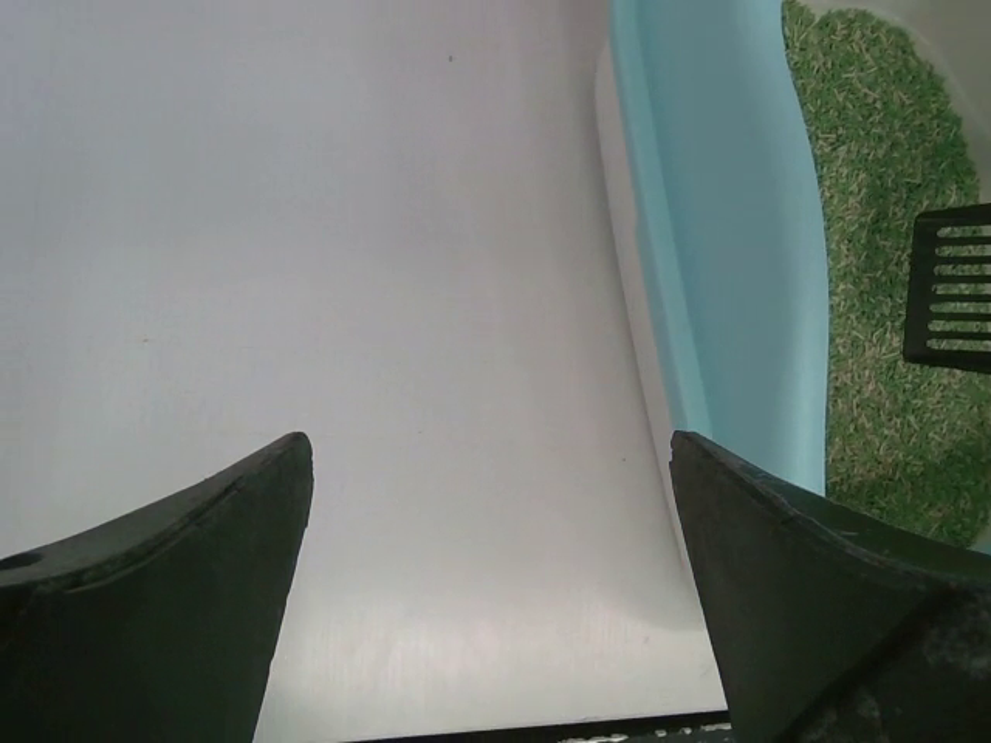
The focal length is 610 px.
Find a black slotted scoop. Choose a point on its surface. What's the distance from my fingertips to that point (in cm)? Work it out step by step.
Where the fingertips would meet: pixel (491, 448), depth ≈ 14.9 cm
Black slotted scoop: pixel (948, 310), depth ≈ 36.3 cm
Ahead = object depth - fingertip depth = 36.3 - 14.9 = 21.4 cm
Right of the fingertips ≈ 27.5 cm
Down from the fingertips ≈ -5.7 cm
Straight-line distance = √(ahead² + right² + down²) = √(21.4² + 27.5² + (-5.7)²) = 35.3 cm
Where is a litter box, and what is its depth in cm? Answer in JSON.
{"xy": [706, 155], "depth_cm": 26.6}
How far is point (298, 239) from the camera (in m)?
0.340
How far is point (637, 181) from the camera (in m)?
0.299
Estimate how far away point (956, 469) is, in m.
0.431
